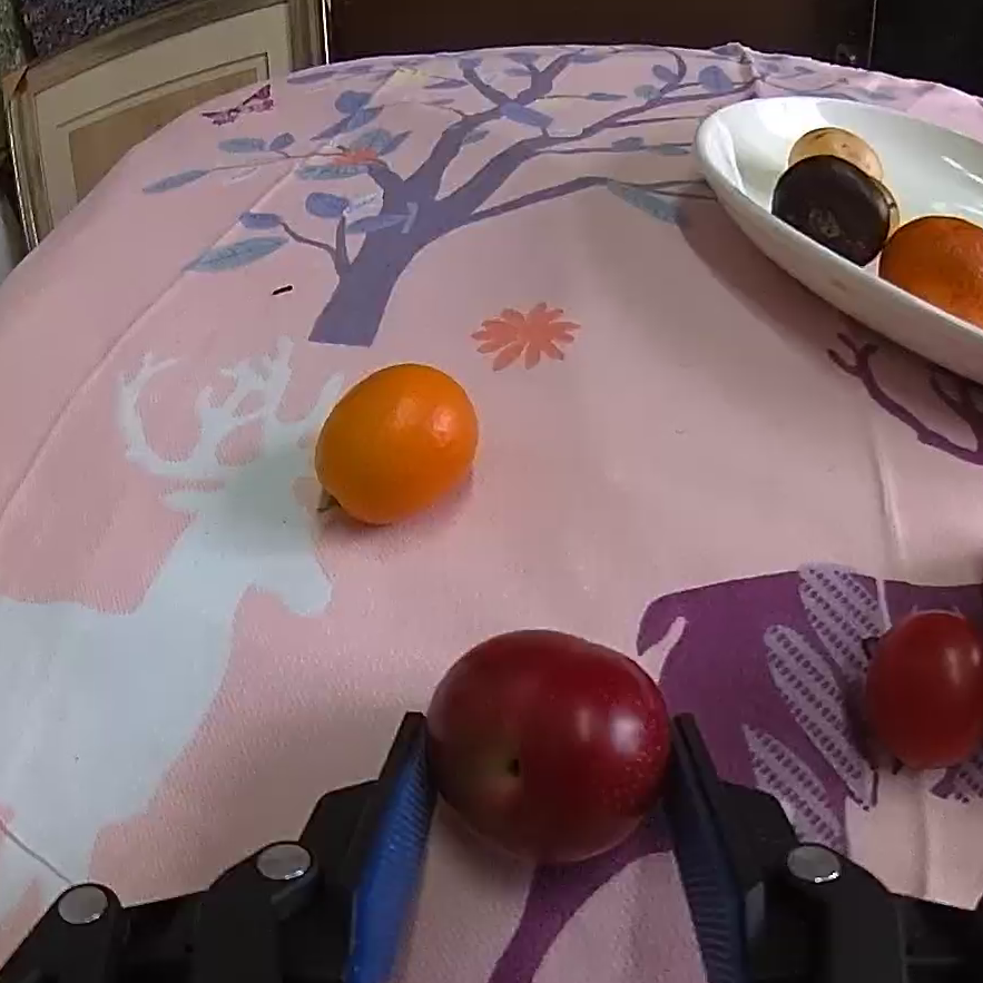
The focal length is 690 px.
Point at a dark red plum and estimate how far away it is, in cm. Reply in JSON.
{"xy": [552, 741], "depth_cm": 9.9}
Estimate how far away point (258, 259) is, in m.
0.245
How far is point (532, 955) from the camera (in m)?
0.110
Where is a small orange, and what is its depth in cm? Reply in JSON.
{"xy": [396, 458], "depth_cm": 15.1}
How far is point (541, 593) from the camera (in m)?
0.156
